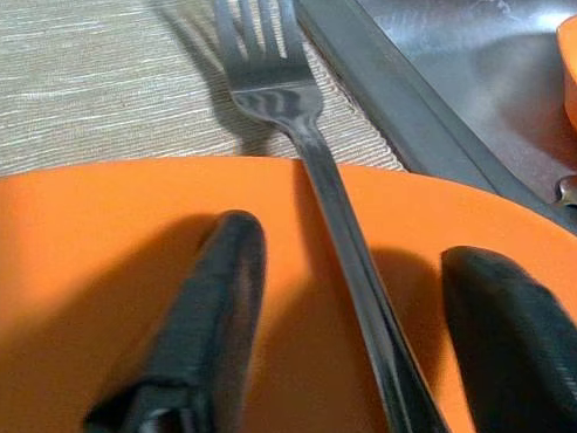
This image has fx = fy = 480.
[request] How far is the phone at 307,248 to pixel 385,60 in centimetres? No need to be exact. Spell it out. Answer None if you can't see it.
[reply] None
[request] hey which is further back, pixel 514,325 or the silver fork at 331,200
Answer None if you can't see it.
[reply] the silver fork at 331,200
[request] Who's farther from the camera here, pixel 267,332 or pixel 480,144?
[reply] pixel 480,144
